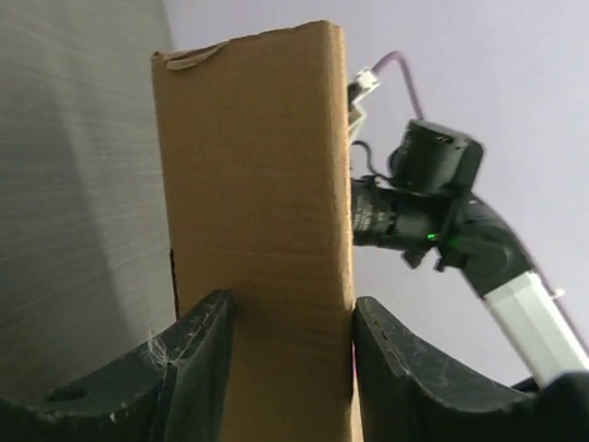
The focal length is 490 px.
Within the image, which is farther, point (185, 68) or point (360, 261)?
point (360, 261)

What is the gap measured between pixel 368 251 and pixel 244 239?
723 millimetres

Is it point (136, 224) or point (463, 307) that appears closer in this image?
point (136, 224)

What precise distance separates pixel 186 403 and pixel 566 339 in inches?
18.55

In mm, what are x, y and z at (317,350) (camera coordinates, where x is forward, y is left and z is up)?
(138, -7, -37)

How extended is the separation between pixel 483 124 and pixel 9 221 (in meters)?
0.690

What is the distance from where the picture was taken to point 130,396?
70 millimetres

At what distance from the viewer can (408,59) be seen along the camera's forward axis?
80.8cm

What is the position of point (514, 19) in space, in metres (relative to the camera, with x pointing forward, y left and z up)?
(0.775, -0.344, 0.315)

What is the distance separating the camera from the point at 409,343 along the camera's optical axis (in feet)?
0.327

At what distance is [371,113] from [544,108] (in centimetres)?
27.0

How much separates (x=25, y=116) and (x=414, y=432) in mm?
414

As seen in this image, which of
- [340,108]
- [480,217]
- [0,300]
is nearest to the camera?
[340,108]

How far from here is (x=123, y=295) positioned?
47.8 cm

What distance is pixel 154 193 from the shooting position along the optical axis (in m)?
0.605

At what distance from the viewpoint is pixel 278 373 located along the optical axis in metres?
0.143

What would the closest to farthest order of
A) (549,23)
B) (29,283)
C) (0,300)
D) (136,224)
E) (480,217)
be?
(0,300), (29,283), (480,217), (136,224), (549,23)

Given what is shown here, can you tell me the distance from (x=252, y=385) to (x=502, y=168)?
29.35 inches

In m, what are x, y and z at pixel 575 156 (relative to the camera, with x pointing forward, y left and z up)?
(0.774, -0.444, 0.101)

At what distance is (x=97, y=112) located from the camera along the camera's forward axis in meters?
0.510

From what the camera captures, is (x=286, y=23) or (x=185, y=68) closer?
(x=185, y=68)

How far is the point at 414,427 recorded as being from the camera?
0.069 meters

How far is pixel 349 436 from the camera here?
0.138 metres
